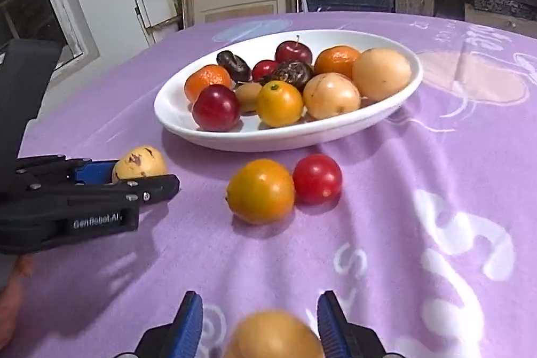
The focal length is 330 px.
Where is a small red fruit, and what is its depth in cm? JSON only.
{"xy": [317, 177], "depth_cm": 19.1}
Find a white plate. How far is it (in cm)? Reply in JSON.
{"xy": [170, 104], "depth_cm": 30.9}
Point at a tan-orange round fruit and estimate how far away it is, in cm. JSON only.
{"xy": [208, 76], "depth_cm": 28.8}
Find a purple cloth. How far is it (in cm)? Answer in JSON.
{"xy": [504, 230], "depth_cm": 15.8}
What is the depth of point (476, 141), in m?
0.218
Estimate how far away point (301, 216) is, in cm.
20.2
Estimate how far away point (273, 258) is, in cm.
18.6
